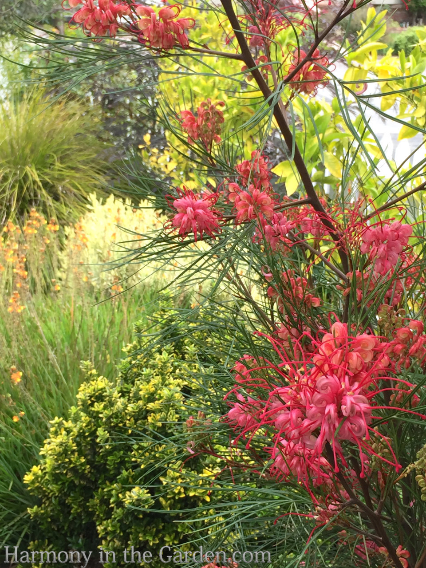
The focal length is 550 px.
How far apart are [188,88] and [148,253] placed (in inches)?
71.4

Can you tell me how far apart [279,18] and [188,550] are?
1031mm

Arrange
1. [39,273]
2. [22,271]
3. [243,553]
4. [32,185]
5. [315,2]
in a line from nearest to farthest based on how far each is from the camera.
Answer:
[315,2] → [243,553] → [22,271] → [39,273] → [32,185]

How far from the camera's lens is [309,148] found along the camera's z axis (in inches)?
50.5

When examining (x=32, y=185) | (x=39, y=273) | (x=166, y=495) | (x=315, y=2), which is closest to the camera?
(x=315, y=2)

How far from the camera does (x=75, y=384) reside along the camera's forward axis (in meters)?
1.63

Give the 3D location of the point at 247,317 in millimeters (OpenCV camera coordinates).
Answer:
(43, 41, 674)

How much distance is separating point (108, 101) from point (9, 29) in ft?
5.55

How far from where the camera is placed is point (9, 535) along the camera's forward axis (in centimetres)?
134

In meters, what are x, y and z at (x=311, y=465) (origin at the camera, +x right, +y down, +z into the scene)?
(0.07, 0.13, 0.38)

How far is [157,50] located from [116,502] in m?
0.93

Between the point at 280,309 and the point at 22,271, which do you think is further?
the point at 22,271

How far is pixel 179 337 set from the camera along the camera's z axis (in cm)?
71

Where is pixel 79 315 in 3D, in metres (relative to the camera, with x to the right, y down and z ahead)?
(-0.51, 0.12, 2.09)

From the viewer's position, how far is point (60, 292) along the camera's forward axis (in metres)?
2.48

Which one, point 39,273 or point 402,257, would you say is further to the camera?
point 39,273

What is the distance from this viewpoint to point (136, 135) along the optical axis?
4379mm

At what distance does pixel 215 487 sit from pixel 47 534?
3.22 feet

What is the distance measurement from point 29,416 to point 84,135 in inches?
132

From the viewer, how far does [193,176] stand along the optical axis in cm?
280

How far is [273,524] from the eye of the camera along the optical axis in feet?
2.25

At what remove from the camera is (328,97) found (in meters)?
5.72

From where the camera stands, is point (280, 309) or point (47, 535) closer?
point (280, 309)
